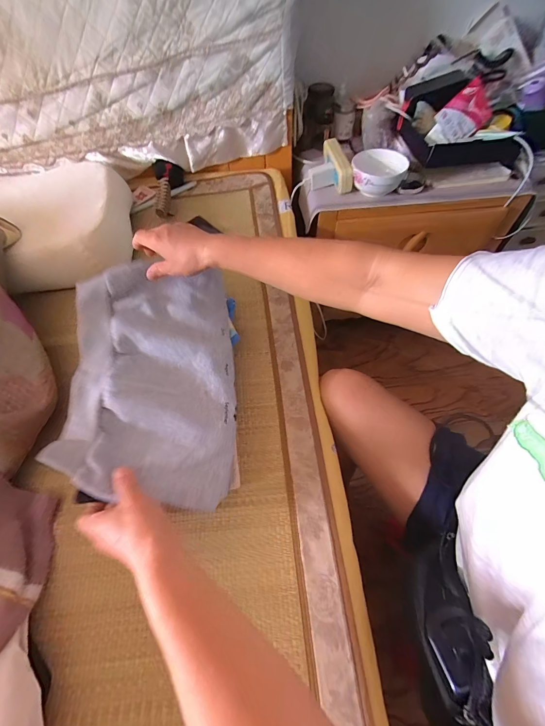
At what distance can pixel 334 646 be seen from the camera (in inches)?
13.71

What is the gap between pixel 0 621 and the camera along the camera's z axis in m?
0.334

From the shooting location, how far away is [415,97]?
2.379 ft

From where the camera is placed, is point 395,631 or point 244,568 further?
point 395,631

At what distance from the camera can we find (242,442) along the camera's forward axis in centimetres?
47.4

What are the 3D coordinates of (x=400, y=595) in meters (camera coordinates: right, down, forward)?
(0.302, 0.551, 0.723)

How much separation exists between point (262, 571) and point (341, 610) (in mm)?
103

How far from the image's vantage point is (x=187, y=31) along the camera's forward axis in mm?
593

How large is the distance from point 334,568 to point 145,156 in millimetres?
937

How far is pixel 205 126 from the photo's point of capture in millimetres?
709

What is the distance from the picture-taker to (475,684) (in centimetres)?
31.1

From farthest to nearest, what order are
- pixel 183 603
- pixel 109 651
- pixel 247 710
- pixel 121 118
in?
pixel 121 118 → pixel 109 651 → pixel 183 603 → pixel 247 710

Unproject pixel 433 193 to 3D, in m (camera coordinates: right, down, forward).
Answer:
(0.392, -0.413, 0.745)

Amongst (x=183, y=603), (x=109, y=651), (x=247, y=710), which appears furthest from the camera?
(x=109, y=651)

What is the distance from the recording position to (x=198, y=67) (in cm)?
62.9

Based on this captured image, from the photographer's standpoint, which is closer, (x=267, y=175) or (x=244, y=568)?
(x=244, y=568)

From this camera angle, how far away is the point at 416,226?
2.458 feet

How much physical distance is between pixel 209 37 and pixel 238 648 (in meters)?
0.953

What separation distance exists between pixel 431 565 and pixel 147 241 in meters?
0.593

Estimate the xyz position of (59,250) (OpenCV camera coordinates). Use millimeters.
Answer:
(-407, -216, 583)

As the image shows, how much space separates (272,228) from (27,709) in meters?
0.802

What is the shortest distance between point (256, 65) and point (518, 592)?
950 millimetres

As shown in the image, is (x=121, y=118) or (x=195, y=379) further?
(x=121, y=118)
